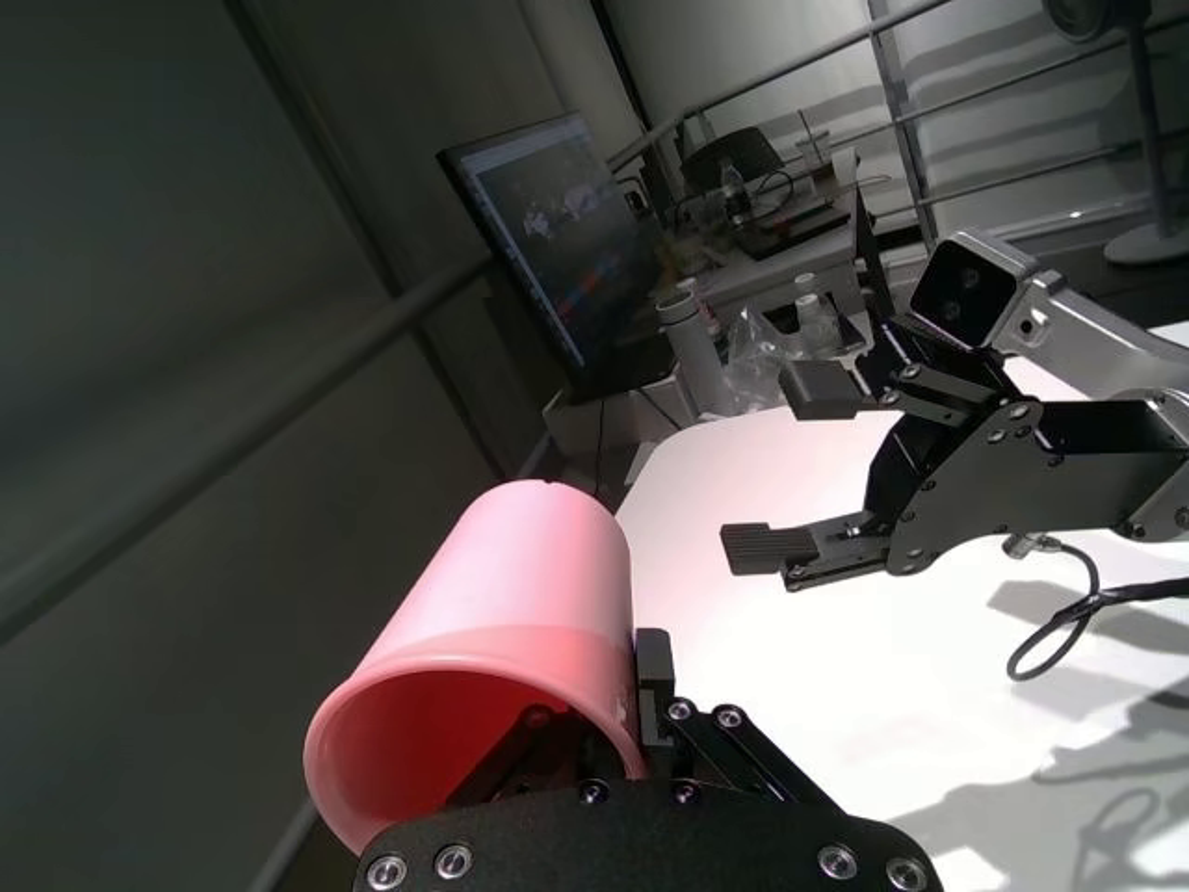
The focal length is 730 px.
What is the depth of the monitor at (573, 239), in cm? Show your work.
True size ≈ 36.5 cm
Endpoints: (507, 132), (626, 323)
Size in the image = sqrt((626 - 507)^2 + (323 - 132)^2) = 225 px
Distance = focal length * true size / size in the image = 730 * 36.5 / 225 = 118.4 cm
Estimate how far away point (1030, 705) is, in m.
0.367
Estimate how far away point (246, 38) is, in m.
1.206
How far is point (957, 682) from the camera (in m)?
0.398
